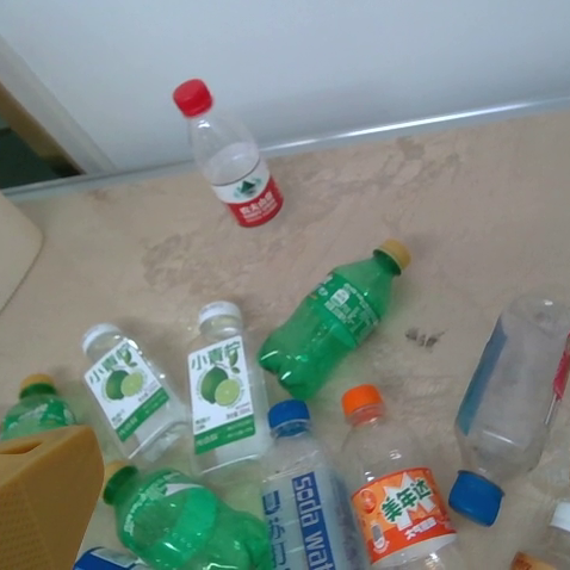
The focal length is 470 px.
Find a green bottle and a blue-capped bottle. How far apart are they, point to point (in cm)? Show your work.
Green bottle: pixel (339, 314), depth ~ 37.7 cm
Blue-capped bottle: pixel (307, 505), depth ~ 30.3 cm
Offset across the image ~ 12.1 cm
Depth offset = 37.7 - 30.3 = 7.4 cm
Distance = sqrt(offset across the image**2 + depth offset**2) = sqrt(12.1**2 + 7.4**2) = 14.2 cm
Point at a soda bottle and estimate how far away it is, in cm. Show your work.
Position in the image: (516, 388)
Opposite edges: (469, 516), (547, 300)
Size in pixels = sqrt((547 - 469)**2 + (516 - 300)**2) = 230 px
Actual size ~ 16.4 cm
Distance = focal length * actual size / size in pixels = 470 * 16.4 / 230 = 33.5 cm
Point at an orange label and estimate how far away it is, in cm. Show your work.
Position in the image: (400, 509)
Opposite edges: (360, 525), (440, 498)
Size in pixels = sqrt((440 - 360)**2 + (525 - 498)**2) = 84 px
Actual size ~ 5.3 cm
Distance = focal length * actual size / size in pixels = 470 * 5.3 / 84 = 29.7 cm
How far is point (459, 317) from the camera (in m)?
0.41
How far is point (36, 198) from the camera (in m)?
0.73
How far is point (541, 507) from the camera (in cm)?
31.1
